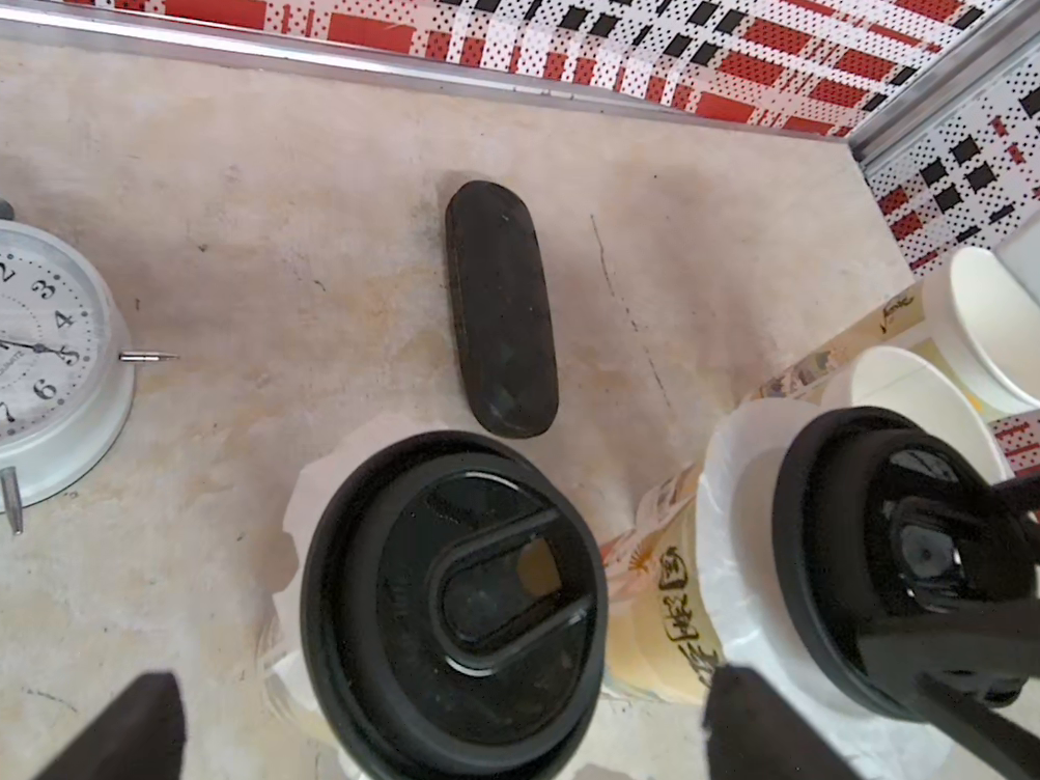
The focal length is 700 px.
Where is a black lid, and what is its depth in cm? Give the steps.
Position in the image: (456, 569)
Edge pixels: (302, 622), (605, 622)
Size in pixels = 605 − 302 = 303 px
Real size ≈ 7.9 cm
Distance from the camera = focal length × real size ÷ size in pixels = 700 × 7.9 ÷ 303 = 18.3 cm
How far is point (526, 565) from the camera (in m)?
0.191
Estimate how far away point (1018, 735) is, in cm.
17.0
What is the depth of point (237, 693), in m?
0.309
